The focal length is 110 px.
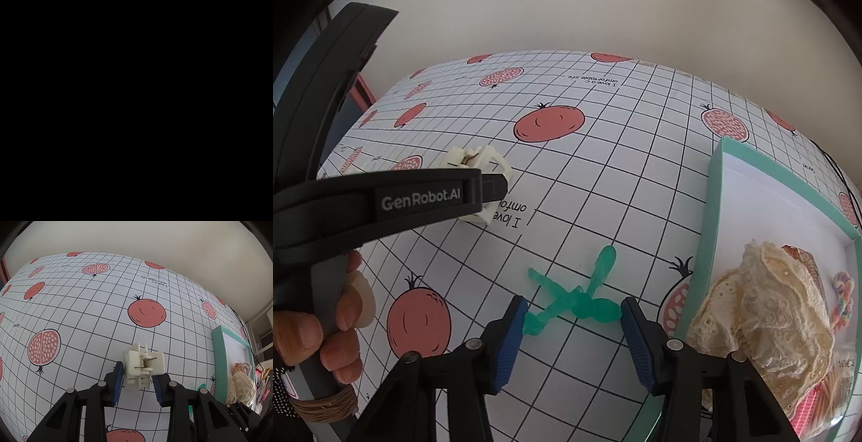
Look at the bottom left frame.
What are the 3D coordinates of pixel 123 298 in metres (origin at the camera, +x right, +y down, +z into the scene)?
(-0.022, -0.069, 0.175)

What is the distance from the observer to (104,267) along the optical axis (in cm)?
21.0

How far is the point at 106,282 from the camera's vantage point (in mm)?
185

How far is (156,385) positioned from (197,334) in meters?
0.144

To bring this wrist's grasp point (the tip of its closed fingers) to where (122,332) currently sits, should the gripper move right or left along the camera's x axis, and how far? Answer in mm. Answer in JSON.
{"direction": "left", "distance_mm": 19}

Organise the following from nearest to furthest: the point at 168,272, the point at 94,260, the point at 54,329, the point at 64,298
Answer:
the point at 54,329, the point at 64,298, the point at 94,260, the point at 168,272

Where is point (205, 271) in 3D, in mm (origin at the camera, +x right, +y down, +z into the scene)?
(260, -250, 268)

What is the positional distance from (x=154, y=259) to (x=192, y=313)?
248mm

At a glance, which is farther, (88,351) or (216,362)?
(216,362)

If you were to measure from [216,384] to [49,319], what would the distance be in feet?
1.033

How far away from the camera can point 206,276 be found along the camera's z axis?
285 mm

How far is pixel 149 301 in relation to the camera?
0.609 feet

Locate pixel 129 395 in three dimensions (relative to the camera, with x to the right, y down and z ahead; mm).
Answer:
(-8, 70, 114)

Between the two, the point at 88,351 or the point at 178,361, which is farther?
the point at 178,361

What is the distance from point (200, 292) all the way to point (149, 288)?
0.184m

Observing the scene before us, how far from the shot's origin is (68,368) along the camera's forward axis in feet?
0.360

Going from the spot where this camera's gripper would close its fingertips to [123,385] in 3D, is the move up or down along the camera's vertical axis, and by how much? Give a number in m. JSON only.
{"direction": "down", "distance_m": 0.024}

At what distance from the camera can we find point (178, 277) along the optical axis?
0.263 m

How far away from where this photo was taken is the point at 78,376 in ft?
0.358

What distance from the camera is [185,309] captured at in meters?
0.202

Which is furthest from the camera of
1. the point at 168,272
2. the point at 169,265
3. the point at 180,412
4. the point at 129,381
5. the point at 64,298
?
the point at 169,265

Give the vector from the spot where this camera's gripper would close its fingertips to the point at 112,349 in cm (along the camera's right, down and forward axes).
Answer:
(-3.1, -2.0, 0.3)

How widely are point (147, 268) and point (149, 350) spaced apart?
0.230m

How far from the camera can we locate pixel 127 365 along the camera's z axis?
0.292 ft

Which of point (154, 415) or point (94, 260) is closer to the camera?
point (154, 415)

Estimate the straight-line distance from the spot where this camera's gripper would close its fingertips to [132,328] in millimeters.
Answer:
54

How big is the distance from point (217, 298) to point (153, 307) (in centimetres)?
30.8
